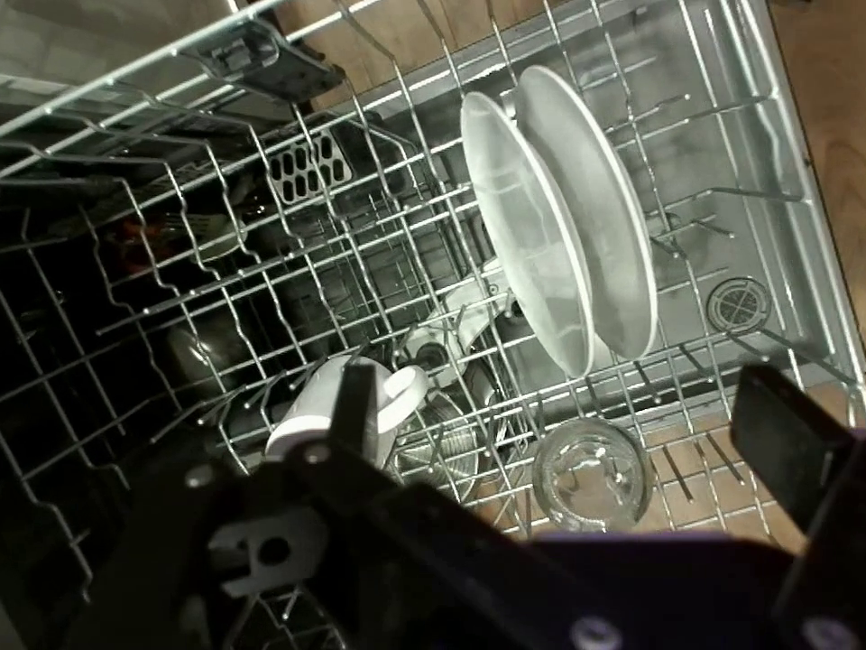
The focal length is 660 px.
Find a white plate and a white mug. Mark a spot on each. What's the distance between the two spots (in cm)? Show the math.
White plate: pixel (546, 287), depth ≈ 48.9 cm
White mug: pixel (401, 386), depth ≈ 50.4 cm
Gap in the image plane ≈ 13.1 cm
Depth gap = 50.4 - 48.9 = 1.5 cm
Straight-line distance = √(gap in the image plane² + depth gap²) = √(13.1² + 1.5²) = 13.2 cm
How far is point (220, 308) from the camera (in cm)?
59.2
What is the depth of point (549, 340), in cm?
49.5
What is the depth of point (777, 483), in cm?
14.1
